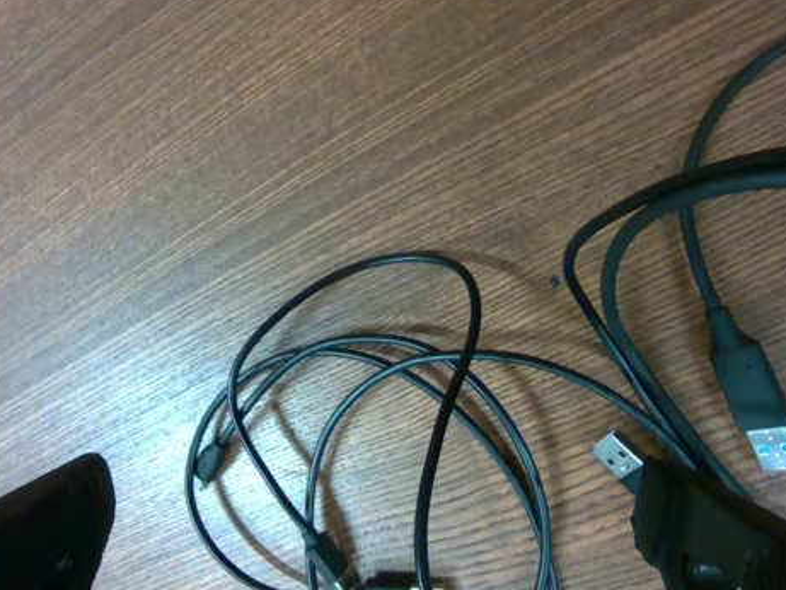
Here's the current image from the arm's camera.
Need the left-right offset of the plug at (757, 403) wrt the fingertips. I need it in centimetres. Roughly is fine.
About 11 cm right, I think.
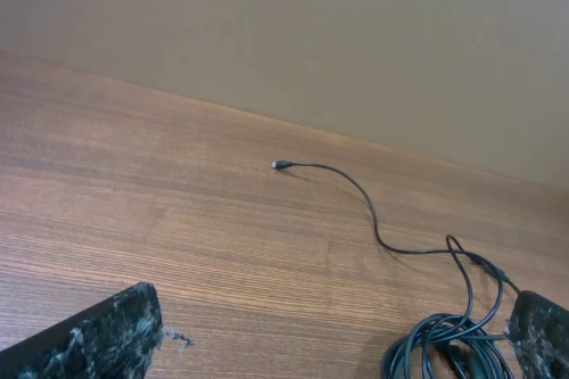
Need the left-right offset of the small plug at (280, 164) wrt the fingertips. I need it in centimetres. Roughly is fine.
About 8 cm left, I think.
